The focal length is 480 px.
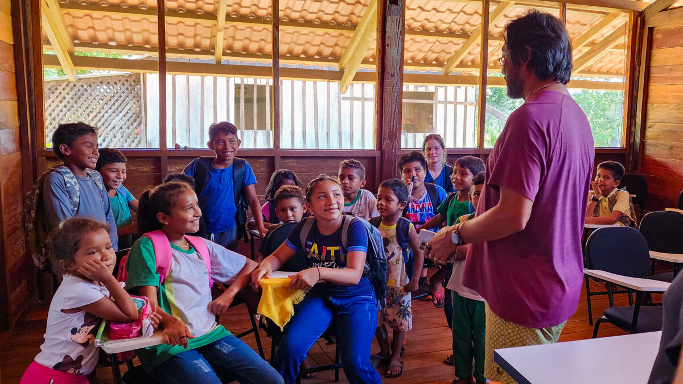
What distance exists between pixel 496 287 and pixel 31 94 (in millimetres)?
4186

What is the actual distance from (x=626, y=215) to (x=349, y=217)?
9.40 ft

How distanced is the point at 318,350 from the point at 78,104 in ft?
10.2

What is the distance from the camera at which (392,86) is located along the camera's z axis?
5109 mm

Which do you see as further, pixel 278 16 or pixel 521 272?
pixel 278 16

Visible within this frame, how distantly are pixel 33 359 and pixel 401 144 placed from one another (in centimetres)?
382

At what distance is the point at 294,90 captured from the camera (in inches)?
197

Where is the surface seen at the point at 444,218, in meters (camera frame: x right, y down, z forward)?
(0.74, 0.19, 3.42)

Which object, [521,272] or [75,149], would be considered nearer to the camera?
[521,272]

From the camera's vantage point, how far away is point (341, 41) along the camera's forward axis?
5168 mm

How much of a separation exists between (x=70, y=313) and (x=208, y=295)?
0.52 meters

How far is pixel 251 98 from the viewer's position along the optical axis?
489 cm

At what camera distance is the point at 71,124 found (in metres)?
2.91

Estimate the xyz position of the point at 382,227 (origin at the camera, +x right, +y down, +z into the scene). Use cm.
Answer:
(25, 22, 292)

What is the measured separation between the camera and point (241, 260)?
2.28 metres

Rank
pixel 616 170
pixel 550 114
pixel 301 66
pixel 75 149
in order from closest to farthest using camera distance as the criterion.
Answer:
pixel 550 114 < pixel 75 149 < pixel 616 170 < pixel 301 66

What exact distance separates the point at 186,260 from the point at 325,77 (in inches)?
138

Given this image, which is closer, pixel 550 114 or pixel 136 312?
pixel 550 114

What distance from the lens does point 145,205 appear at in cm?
214

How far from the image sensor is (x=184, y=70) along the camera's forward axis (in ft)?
15.4

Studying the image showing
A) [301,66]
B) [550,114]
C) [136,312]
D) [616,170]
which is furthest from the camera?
[301,66]

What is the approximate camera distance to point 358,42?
17.0 feet

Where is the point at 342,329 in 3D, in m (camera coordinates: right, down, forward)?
(0.01, 0.62, 2.17)
